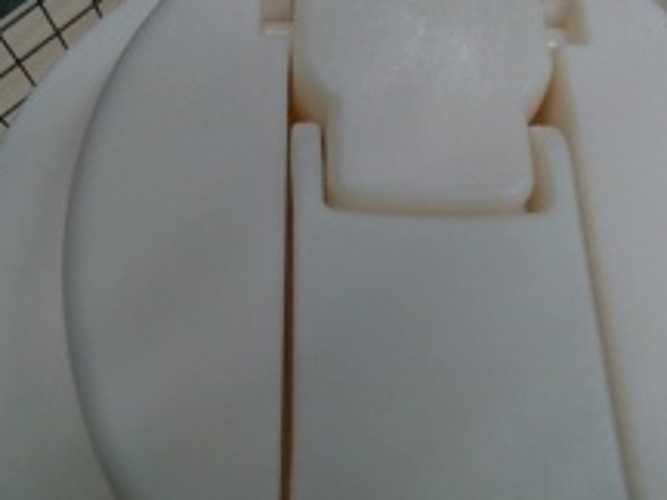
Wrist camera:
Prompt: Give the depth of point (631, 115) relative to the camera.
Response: ~2.8 in

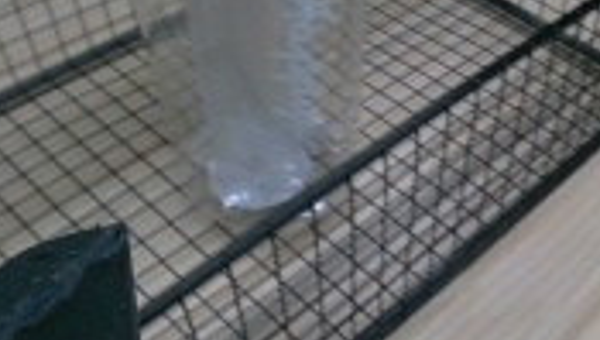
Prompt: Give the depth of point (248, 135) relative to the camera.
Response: ~9.9 in

